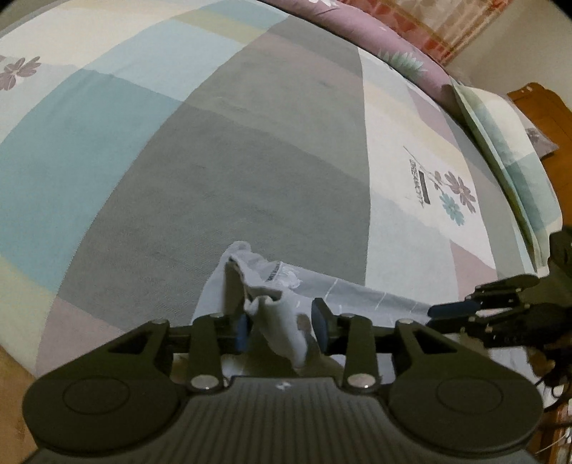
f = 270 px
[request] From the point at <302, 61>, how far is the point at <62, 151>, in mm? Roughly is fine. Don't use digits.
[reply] four hundred twenty-seven millimetres
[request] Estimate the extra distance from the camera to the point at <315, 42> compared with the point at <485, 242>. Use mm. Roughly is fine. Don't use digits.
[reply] one hundred five millimetres
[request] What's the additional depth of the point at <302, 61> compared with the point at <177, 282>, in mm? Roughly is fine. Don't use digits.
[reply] two hundred fifty-one millimetres
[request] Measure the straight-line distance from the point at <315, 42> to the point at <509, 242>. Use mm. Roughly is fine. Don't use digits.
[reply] six hundred ninety-eight millimetres
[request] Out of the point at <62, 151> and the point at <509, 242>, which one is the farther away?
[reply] the point at <509, 242>
